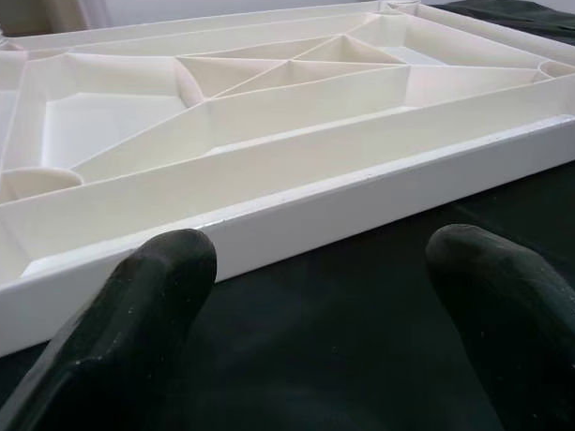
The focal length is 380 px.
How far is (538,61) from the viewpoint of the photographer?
268 millimetres

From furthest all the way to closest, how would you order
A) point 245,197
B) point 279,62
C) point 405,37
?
point 405,37 > point 279,62 > point 245,197

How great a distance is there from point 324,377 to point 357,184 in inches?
2.98

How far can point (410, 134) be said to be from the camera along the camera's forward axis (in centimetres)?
19.2

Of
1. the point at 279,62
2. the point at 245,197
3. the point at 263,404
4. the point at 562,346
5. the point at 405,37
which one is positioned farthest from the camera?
the point at 405,37

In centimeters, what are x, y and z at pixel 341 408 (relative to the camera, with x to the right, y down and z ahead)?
(1.7, 5.9, 11.7)

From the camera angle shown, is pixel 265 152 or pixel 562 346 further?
pixel 265 152

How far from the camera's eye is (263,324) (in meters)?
0.143

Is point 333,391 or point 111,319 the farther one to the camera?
point 333,391

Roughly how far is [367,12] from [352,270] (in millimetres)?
342

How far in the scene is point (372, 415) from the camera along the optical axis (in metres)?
0.112

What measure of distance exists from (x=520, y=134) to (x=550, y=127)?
2.3cm

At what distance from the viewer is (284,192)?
0.544 feet

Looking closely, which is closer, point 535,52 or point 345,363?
point 345,363

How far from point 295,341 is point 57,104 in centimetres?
24.6

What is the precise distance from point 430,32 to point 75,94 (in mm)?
320

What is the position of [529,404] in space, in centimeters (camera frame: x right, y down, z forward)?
(4.2, 3.2, 6.5)

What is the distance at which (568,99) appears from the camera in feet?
0.764

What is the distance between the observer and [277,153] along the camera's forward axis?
0.162m

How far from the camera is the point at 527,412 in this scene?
0.065m

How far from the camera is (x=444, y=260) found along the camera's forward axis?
90mm

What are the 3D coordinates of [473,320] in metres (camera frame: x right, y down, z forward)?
(0.039, 0.022, 0.080)

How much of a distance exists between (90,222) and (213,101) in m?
0.095
